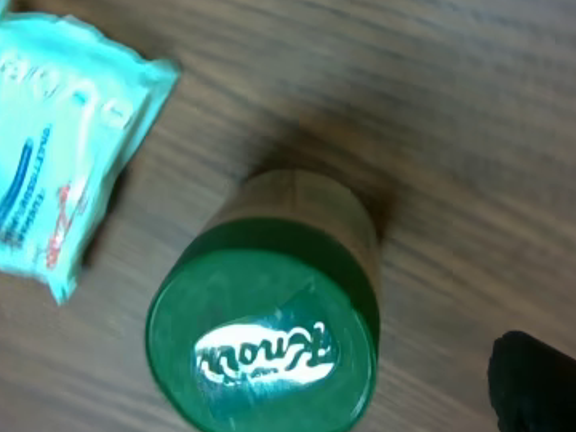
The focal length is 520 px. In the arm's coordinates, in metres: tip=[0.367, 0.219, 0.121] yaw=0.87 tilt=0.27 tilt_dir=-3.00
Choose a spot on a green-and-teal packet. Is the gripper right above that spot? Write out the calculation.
Green-and-teal packet: at (68, 93)
Spot straight below the gripper: (272, 274)
Offset right in the picture ≈ -0.093 m
Offset up in the picture ≈ 0.034 m
Picture right, in the arm's axes = (cos(yaw), sin(yaw)) = (cos(0.87), sin(0.87)) = (0.645, 0.764)
Picture up, in the arm's axes = (-sin(yaw), cos(yaw)) = (-0.764, 0.645)
Move = offset right · picture right + offset up · picture up = -0.093 · (0.645, 0.764) + 0.034 · (-0.764, 0.645) = (-0.086, -0.049) m
New position = tip + move = (0.367, 0.219) + (-0.086, -0.049) = (0.281, 0.170) m
Distance to move = √((-0.086)² + (-0.049)²) = 0.099 m
Lined up (within 0.02 m)? 0.099 ≥ 0.02, so no
